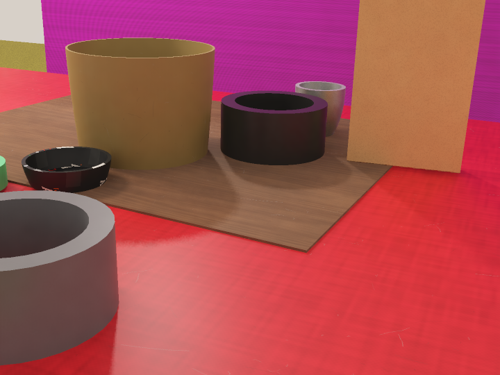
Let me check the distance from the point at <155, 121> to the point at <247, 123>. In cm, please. 8.4
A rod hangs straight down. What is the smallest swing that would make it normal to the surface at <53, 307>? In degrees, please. 90
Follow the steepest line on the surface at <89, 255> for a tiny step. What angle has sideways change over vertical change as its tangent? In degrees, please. 0
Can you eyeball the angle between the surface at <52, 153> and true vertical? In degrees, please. 11
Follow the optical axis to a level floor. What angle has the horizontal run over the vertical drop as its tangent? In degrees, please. 70
